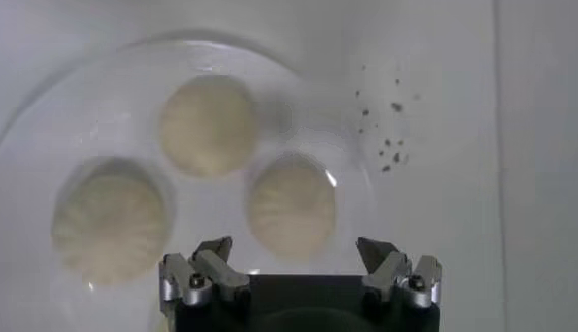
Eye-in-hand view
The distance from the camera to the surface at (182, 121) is 28.7 centimeters.
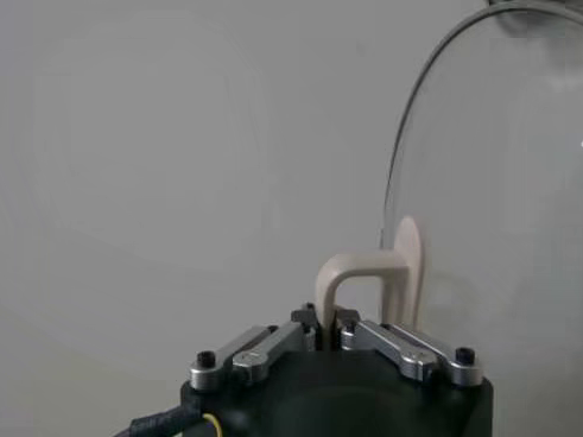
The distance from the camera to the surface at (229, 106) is 62.5 centimeters.
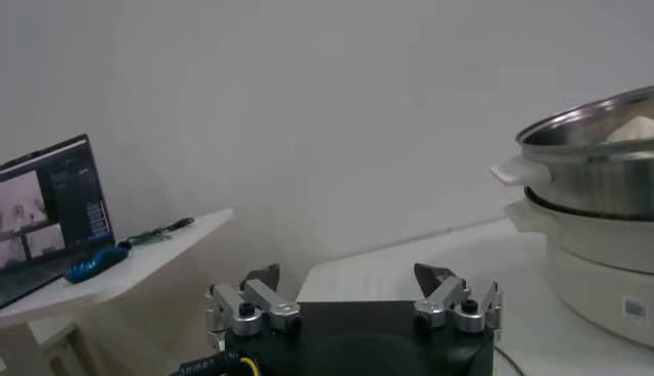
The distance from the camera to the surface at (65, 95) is 88.3 centimeters.
